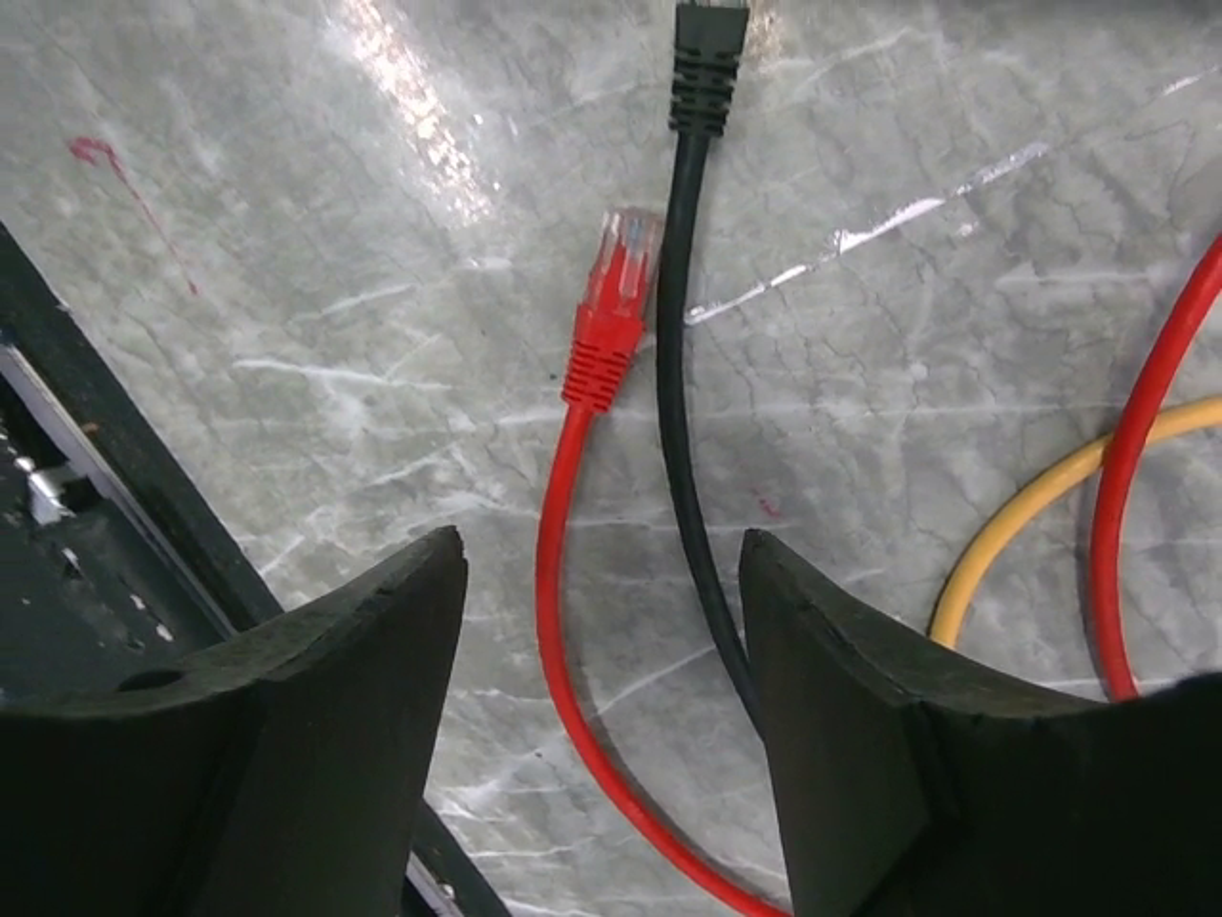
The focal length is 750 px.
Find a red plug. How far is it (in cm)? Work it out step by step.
Position in the image: (608, 325)
Edges: (592, 411), (633, 209)
Apparent size = sqrt((633 - 592)**2 + (411 - 209)**2) = 206 px
Actual size ~ 4.4 cm
Distance from the camera = focal length * actual size / apparent size = 750 * 4.4 / 206 = 16.0 cm
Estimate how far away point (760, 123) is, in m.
0.154
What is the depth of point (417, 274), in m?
0.170
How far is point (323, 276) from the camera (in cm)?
17.1
